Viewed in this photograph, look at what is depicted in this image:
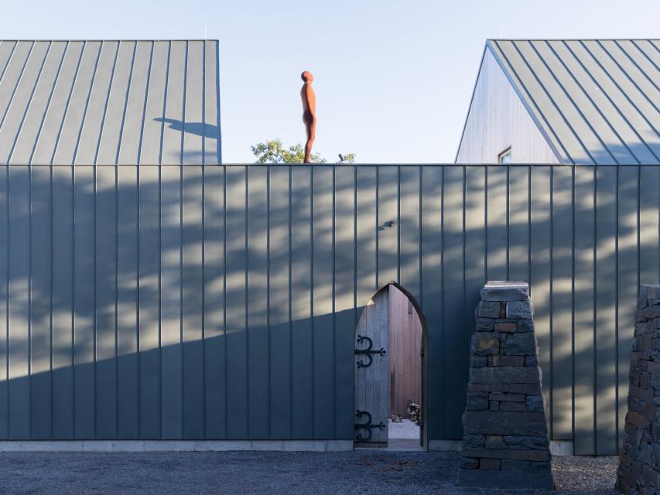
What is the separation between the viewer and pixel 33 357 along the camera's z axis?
8560mm

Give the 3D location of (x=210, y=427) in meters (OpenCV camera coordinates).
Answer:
(-1.41, 2.11, 8.56)

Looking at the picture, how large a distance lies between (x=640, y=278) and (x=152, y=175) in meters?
5.90

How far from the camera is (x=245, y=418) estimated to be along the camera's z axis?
8.56 meters

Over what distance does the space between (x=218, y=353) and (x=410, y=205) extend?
288 centimetres

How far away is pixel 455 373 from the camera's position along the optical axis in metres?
8.65

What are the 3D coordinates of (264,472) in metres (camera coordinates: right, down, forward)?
(-0.68, 2.33, 7.54)

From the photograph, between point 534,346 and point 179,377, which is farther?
point 179,377

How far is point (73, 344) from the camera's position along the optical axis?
8.57m

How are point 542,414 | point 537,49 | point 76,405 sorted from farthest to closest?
point 537,49 > point 76,405 > point 542,414

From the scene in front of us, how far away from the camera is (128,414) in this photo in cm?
853

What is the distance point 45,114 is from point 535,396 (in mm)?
7147

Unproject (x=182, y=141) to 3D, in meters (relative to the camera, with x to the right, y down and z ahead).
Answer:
(-1.85, -1.34, 9.15)

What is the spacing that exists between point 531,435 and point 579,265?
2576 millimetres

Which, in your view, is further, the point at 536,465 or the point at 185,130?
the point at 185,130

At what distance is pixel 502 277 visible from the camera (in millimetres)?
8671

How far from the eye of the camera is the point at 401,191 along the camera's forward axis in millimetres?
8755

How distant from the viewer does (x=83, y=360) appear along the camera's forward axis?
858 cm

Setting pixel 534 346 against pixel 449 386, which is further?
pixel 449 386

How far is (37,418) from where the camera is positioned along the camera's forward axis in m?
8.51

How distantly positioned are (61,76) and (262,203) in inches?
163

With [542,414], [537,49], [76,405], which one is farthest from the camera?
[537,49]

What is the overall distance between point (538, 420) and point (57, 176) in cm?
603
